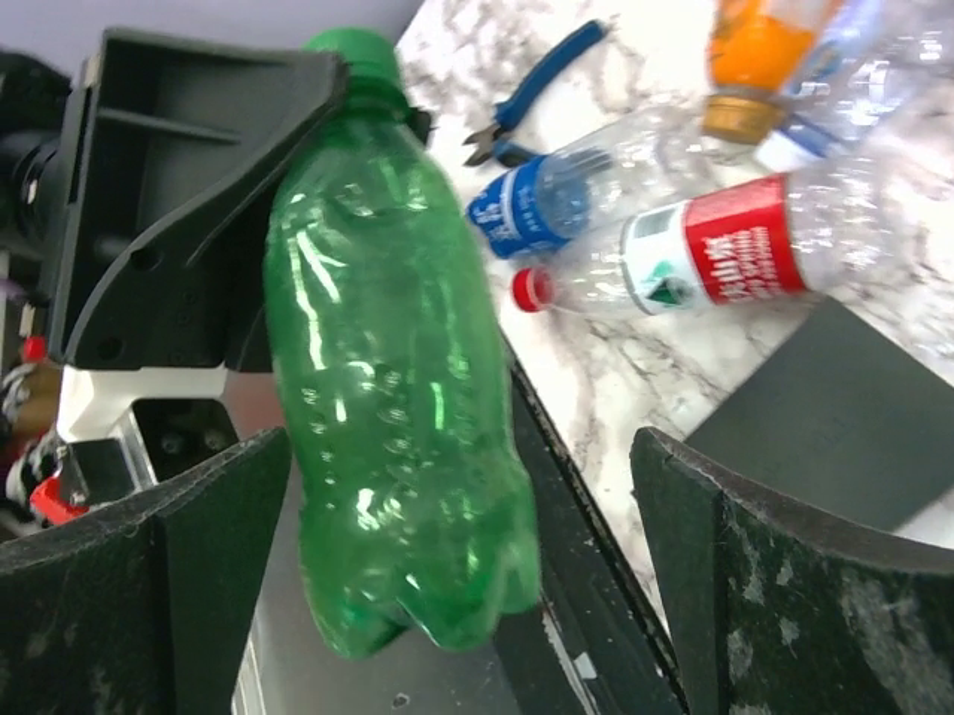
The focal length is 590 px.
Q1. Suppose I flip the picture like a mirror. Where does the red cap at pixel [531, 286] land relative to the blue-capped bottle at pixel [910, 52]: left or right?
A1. right

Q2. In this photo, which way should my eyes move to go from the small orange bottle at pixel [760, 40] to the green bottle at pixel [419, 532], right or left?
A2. left

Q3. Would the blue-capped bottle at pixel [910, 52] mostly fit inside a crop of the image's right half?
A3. yes

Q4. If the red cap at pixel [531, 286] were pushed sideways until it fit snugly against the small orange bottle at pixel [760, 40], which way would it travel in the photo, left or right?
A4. right

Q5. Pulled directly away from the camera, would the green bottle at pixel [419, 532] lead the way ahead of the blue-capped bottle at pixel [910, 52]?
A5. no

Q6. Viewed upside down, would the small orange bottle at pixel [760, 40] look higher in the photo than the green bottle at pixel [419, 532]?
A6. no

